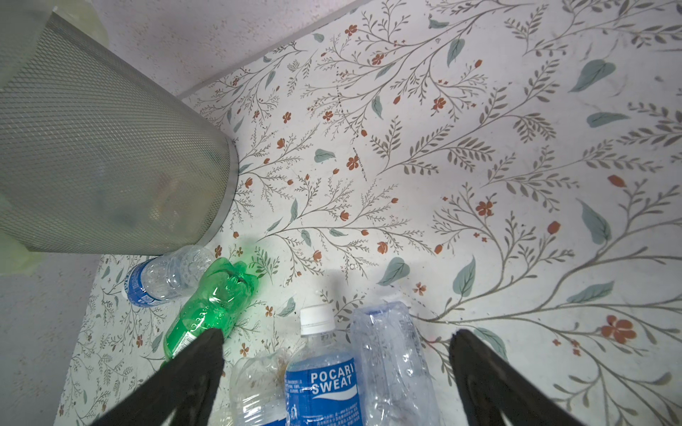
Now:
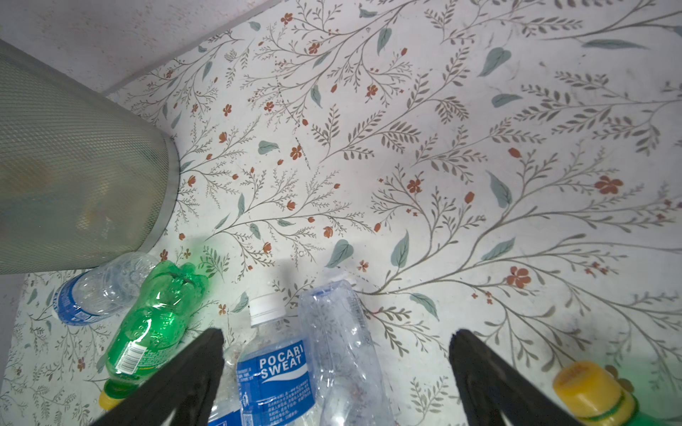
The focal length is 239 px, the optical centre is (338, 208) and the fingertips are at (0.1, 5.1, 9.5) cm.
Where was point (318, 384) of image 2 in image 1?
[370, 411]
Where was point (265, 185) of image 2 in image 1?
[319, 192]
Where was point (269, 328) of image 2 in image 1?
[317, 340]
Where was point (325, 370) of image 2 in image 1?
[379, 398]
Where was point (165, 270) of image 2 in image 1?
[222, 267]
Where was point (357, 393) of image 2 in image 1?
out of view
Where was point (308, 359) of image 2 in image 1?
[358, 380]
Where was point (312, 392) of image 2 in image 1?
[362, 417]
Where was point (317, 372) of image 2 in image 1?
[370, 398]
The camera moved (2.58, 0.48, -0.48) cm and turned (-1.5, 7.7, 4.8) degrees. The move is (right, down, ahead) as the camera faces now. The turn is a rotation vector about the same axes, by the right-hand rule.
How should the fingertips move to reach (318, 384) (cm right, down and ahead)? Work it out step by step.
Same point in image 1: (370, 411)
Lens distortion: small
With the camera's turn undone = (370, 411) rotated by (1.5, -7.7, -4.8) degrees = (353, 396)
Shift in x = 353 − 318 = 35 px
Pixels from centre = 353 − 338 = 15 px
Depth = (focal length × move right − pixels from centre × move ahead) ÷ shift = (239 × 2.58 − 15 × (-0.48)) ÷ 35 = (616.62 − (-7.2)) ÷ 35 = 623.82 ÷ 35 = 17.8 cm
Right of the camera ≈ -1.5 cm
Down from the camera ≈ 12.2 cm
From the fingertips = (right, down, depth) − fingertips = (-1.5, 12.2, 17.8) − (0.1, 5.1, 9.5) = (-1.6, 7.1, 8.3) cm
Between the fingers? no
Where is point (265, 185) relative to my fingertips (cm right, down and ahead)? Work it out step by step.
Same point in image 1: (319, 192)
Lens distortion: small
With the camera's turn undone = (319, 192) rotated by (1.5, -7.7, -4.8) degrees = (285, 188)
Shift in x = 285 − 265 = 20 px
Pixels from centre = 285 − 338 = -53 px
Depth = (focal length × move right − pixels from centre × move ahead) ÷ shift = (239 × 2.58 − (-53) × (-0.48)) ÷ 20 = (616.62 − 25.44) ÷ 20 = 591.18 ÷ 20 = 29.6 cm
Right of the camera ≈ -9.0 cm
Down from the camera ≈ -2.7 cm
From the fingertips = (right, down, depth) − fingertips = (-9.0, -2.7, 29.6) − (0.1, 5.1, 9.5) = (-9.1, -7.8, 20.1) cm
Between the fingers? no
